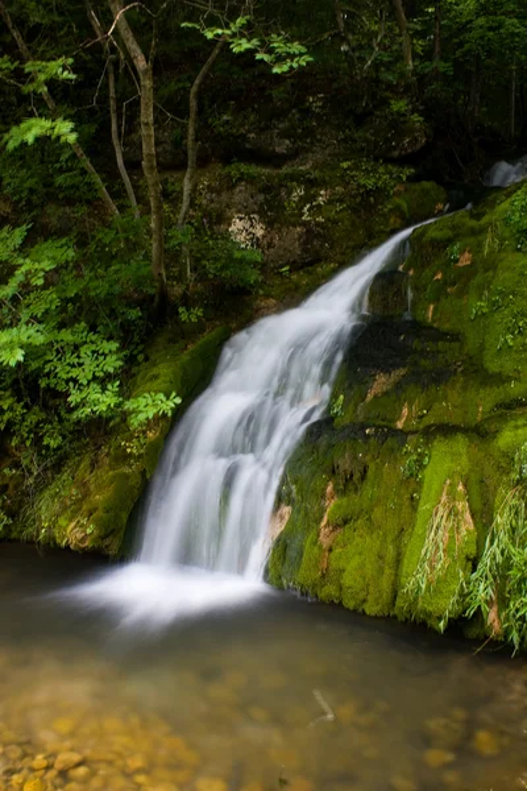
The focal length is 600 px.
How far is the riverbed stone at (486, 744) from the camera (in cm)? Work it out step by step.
Edges: (472, 742), (499, 742)
Physical size ≈ 13.7 cm
Size in pixels = 499 - 472 = 27 px
Depth = focal length · physical size / size in pixels = 600 · 13.7 / 27 = 304.4 cm
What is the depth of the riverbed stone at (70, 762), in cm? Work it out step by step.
Edges: (54, 768), (82, 755)
Physical size ≈ 15.5 cm
Size in pixels = √((82 - 54)² + (768 - 755)²) = 31 px
Depth = focal length · physical size / size in pixels = 600 · 15.5 / 31 = 300.0 cm
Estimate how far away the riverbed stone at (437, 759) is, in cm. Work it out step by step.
Edges: (423, 758), (455, 758)
Physical size ≈ 15.8 cm
Size in pixels = 455 - 423 = 32 px
Depth = focal length · physical size / size in pixels = 600 · 15.8 / 32 = 296.2 cm
